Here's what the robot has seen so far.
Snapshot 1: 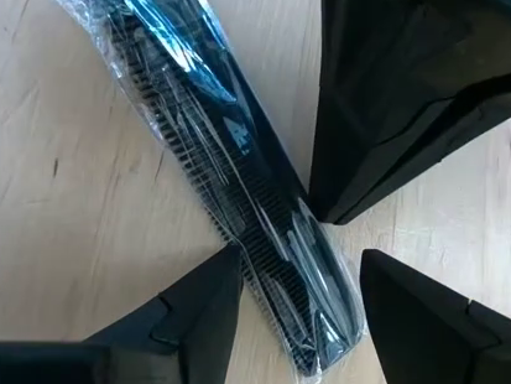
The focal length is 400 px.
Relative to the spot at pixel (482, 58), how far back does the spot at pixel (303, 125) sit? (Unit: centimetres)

4.4 cm

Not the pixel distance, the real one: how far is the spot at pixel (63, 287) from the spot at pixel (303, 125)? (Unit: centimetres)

7.1 cm

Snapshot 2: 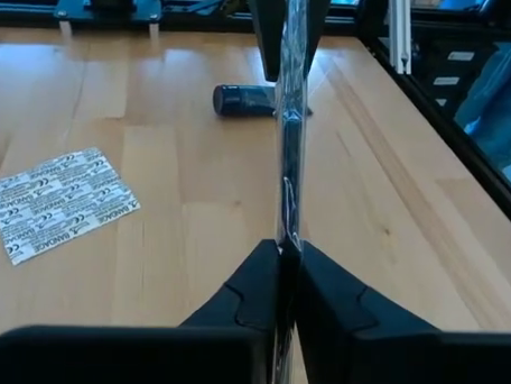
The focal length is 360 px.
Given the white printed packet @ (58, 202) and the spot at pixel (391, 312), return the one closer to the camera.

The spot at pixel (391, 312)

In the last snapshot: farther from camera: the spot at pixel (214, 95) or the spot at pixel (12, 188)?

The spot at pixel (214, 95)

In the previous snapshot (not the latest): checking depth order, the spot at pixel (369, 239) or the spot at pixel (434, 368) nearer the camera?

The spot at pixel (434, 368)

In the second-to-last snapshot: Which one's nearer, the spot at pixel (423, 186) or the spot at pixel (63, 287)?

The spot at pixel (63, 287)

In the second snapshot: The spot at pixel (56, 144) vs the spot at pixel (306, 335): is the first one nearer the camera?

No

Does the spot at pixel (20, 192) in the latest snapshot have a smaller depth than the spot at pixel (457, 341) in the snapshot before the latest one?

No

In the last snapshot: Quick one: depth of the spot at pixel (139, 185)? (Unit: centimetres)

28.9 cm

